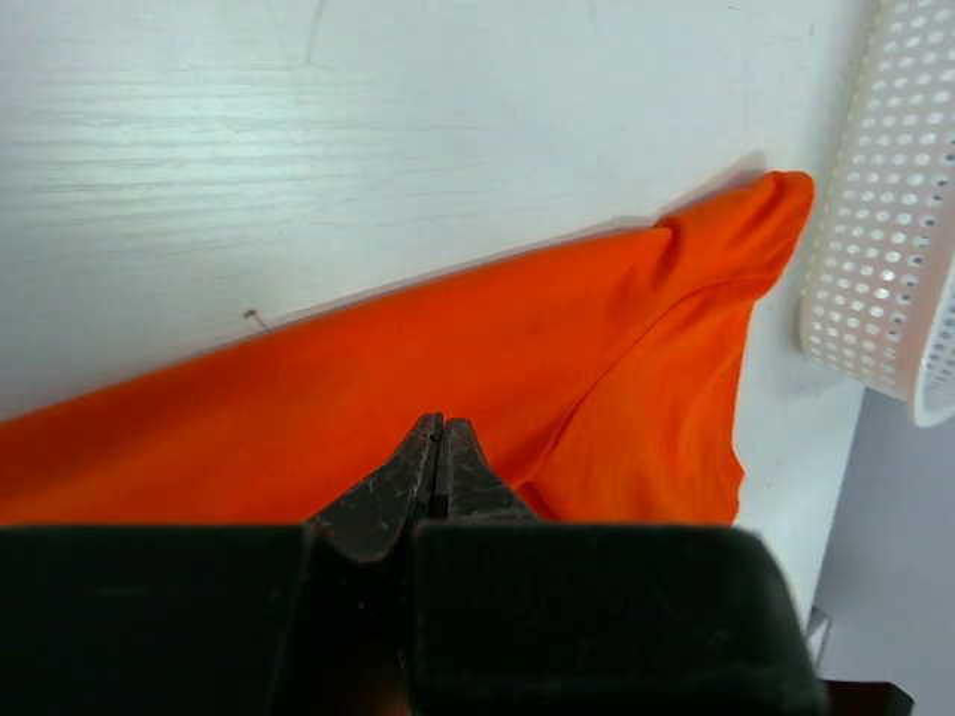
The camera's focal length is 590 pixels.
The separation between the fingertips and the white perforated basket at (x=876, y=319) measures 0.356m.
Laterally, the orange cloth at (x=588, y=354) lies away from the gripper tips by 0.060m to the right.
In the pointing direction, the distance still to close between the jaws and the orange cloth at (x=588, y=354) is 0.091m.
